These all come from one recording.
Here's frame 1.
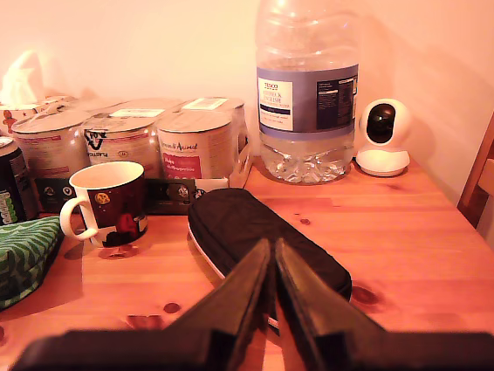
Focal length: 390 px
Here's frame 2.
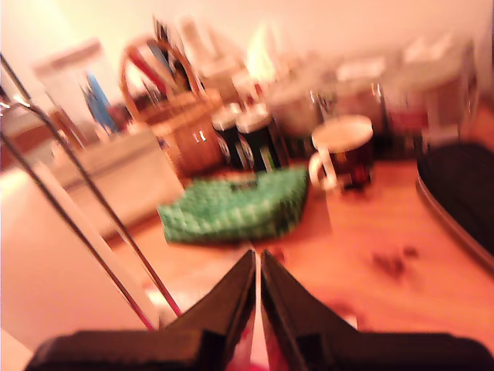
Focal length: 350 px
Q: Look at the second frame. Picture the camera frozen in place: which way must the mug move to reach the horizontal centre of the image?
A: left
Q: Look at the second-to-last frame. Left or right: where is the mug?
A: left
